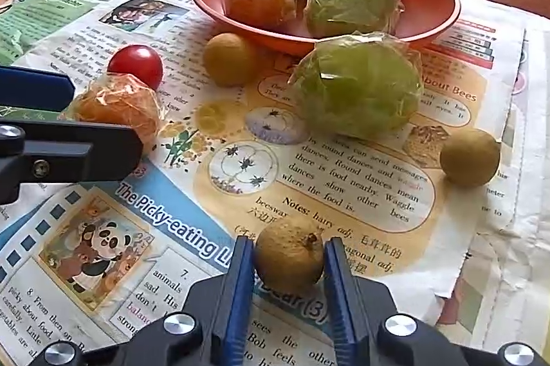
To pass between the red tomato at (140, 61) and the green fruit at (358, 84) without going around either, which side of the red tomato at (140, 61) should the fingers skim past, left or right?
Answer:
right
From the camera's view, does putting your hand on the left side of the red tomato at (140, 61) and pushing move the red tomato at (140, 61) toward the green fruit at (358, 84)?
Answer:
yes
